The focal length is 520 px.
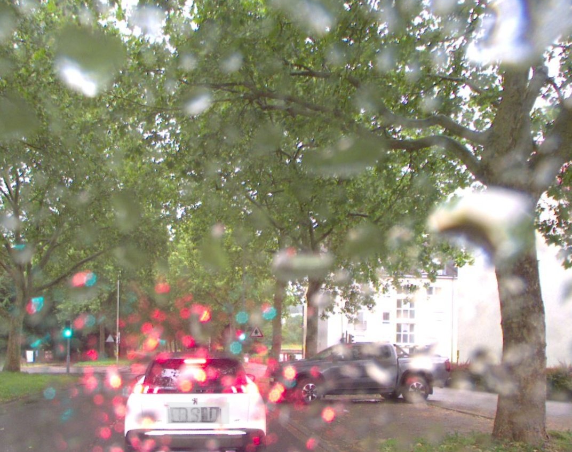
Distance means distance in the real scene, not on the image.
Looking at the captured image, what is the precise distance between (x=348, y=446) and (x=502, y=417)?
2176 mm

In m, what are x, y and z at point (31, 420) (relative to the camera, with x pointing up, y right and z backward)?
(-4.05, -5.57, -10.00)

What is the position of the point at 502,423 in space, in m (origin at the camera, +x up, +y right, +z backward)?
(-2.80, 3.04, -7.59)

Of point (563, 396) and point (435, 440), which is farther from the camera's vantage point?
point (563, 396)

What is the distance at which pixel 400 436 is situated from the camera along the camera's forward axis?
8546mm

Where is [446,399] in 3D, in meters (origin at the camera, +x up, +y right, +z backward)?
(-5.22, 4.78, -16.05)

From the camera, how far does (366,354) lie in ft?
50.5

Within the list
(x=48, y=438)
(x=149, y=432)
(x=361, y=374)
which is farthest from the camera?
(x=361, y=374)

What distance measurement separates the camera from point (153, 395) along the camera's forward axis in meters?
5.62

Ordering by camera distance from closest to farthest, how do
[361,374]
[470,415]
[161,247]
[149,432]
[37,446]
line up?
[149,432], [37,446], [470,415], [361,374], [161,247]

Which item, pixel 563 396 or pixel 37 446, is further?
pixel 563 396

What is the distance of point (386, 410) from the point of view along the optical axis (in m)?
13.2

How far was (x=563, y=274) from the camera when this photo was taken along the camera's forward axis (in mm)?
26493

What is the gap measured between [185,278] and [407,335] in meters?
26.8

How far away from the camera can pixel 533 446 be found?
7.19m

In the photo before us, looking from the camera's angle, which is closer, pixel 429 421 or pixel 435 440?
pixel 435 440

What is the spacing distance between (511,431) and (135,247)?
24.7 m

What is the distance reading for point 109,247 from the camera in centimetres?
3109

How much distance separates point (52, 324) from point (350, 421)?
60.7 meters

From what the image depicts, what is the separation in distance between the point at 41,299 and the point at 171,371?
5404cm

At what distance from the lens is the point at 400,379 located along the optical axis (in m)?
15.4

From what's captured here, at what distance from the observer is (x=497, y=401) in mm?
7646

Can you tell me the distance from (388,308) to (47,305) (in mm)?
40696
